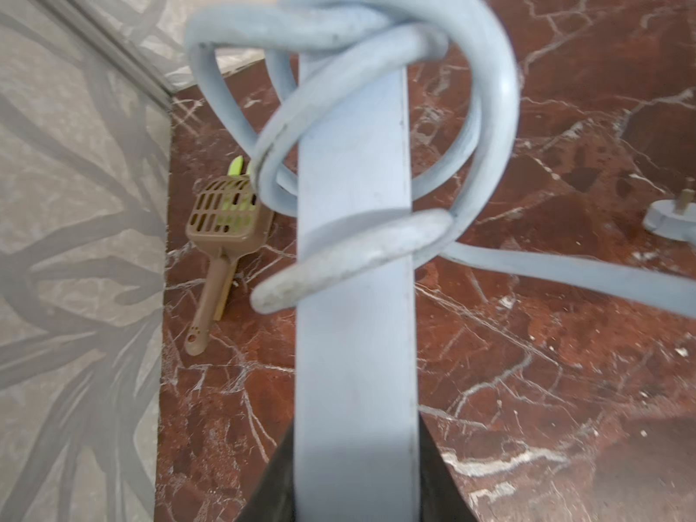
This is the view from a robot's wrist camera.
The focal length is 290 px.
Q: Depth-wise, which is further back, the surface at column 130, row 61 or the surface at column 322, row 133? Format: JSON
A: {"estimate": "surface at column 130, row 61"}
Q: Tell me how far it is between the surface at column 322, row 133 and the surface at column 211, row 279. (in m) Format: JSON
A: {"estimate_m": 0.271}
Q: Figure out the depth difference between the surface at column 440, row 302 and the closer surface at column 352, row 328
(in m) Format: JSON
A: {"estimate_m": 0.205}
